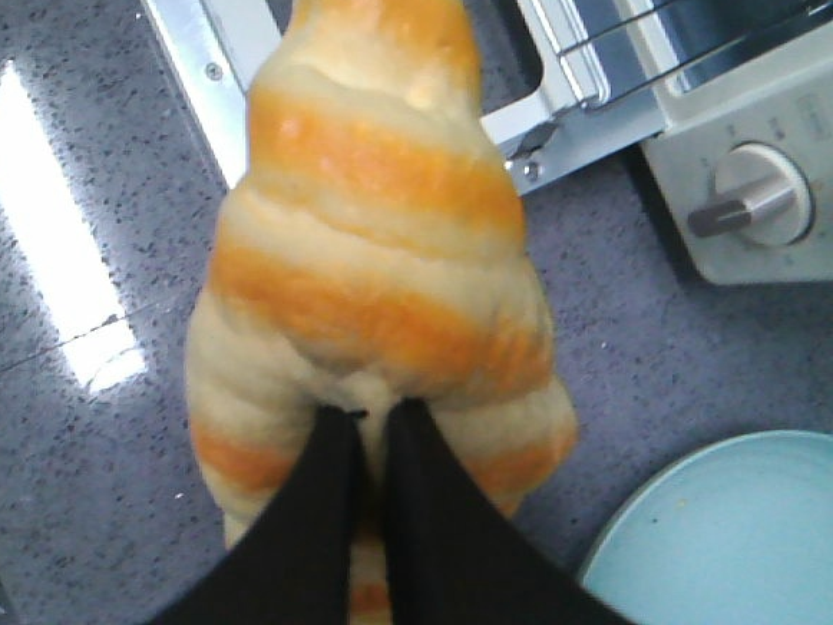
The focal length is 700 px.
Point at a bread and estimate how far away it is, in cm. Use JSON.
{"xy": [372, 281], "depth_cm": 10.8}
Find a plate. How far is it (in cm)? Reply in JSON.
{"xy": [723, 542], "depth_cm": 31.4}
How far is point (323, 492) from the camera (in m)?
0.085
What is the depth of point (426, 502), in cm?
8.3
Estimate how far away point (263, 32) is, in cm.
25.0
